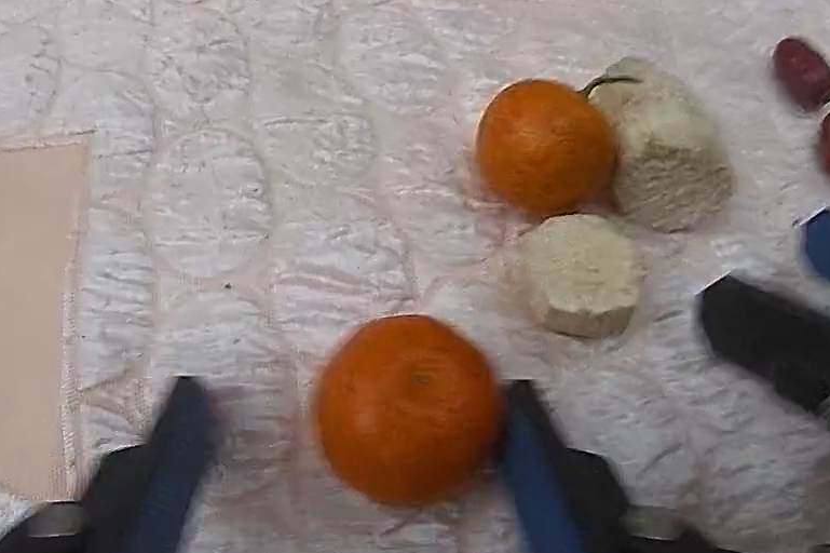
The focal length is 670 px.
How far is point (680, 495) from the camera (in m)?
0.12
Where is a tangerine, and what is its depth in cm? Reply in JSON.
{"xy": [410, 402], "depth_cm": 10.6}
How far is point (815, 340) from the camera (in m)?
0.10
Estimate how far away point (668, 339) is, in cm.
14.3
